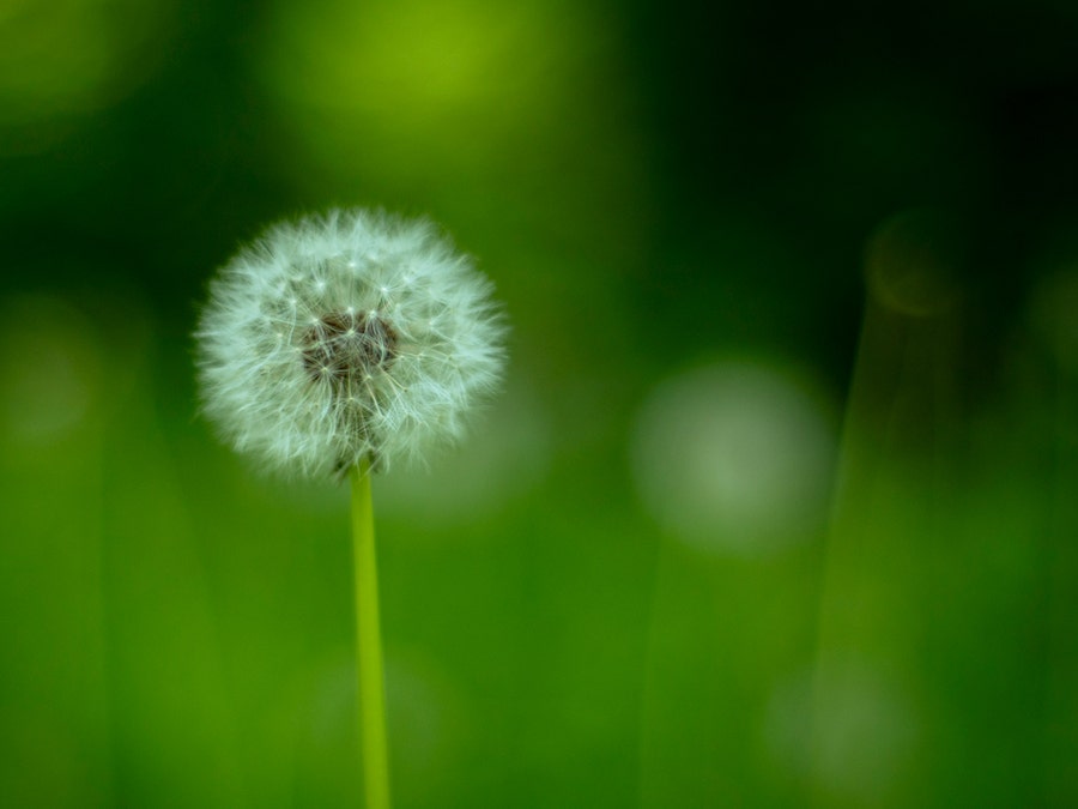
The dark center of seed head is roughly 14 millimeters across.
